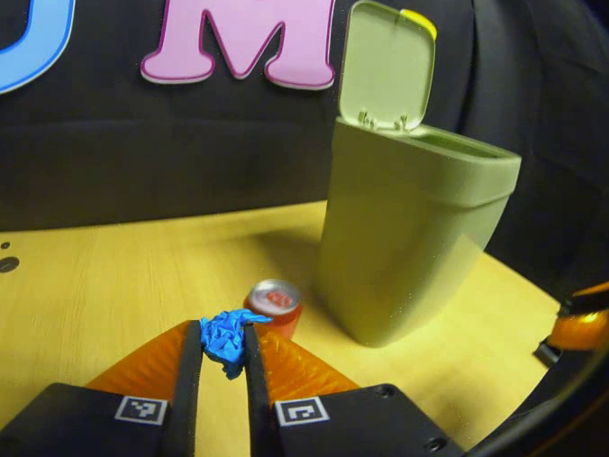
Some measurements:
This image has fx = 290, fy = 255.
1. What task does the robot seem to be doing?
Putting trash in a bin
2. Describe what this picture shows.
A gripper with orange and black fingers holds a crumpled blue item above a yellow wood-look surface, with a red can and an open-lidded bin nearby and large letters on a dark backdrop behind.
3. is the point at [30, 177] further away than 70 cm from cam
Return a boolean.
False
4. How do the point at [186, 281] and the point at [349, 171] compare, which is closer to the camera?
point at [349, 171]
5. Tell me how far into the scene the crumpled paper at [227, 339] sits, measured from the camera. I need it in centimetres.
12.6
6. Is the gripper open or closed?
Closed on an object
